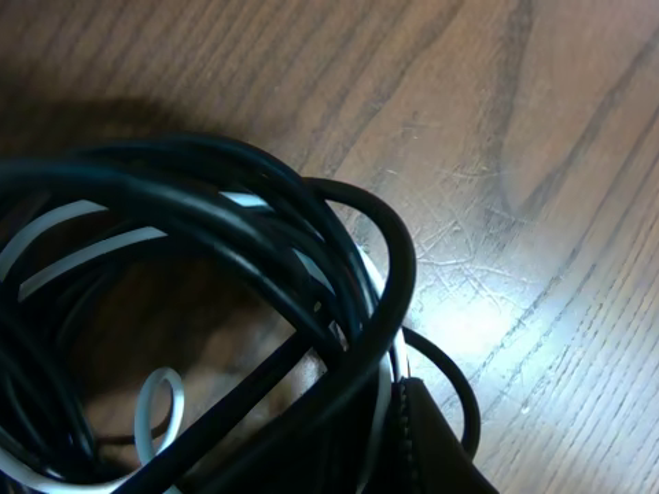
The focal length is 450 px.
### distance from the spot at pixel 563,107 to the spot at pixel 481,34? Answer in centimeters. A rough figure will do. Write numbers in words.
four centimetres

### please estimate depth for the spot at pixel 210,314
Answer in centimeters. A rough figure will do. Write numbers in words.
thirteen centimetres

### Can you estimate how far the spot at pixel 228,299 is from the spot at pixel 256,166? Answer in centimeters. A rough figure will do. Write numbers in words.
four centimetres

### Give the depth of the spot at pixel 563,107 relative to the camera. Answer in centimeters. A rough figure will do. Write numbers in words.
fifteen centimetres

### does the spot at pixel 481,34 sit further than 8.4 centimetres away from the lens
yes

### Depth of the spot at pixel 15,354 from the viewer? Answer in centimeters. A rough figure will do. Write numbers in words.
eleven centimetres

